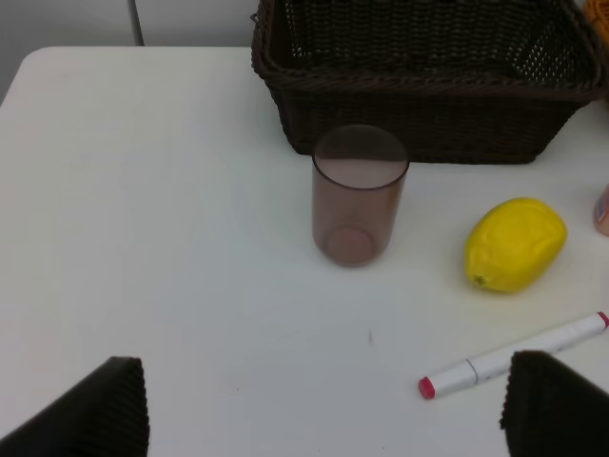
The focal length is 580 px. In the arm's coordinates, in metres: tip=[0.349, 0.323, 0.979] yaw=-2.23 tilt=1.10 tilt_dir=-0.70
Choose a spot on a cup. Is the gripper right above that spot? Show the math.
Cup: at (360, 194)
Where the gripper would land: below the picture
Offset right in the picture ≈ 0.043 m
Offset up in the picture ≈ 0.207 m
Picture right, in the arm's axes = (cos(yaw), sin(yaw)) = (cos(-2.23), sin(-2.23)) = (-0.612, -0.790)
Picture up, in the arm's axes = (-sin(yaw), cos(yaw)) = (0.790, -0.612)
Move = offset right × picture right + offset up × picture up = 0.043 × (-0.612, -0.790) + 0.207 × (0.790, -0.612) = (0.137, -0.161) m
Goal = tip + move = (0.349, 0.323) + (0.137, -0.161) = (0.486, 0.162) m
Distance to move = √(0.137² + (-0.161)²) = 0.211 m
Lined up (within 0.02 m)? 0.211 ≥ 0.02, so no
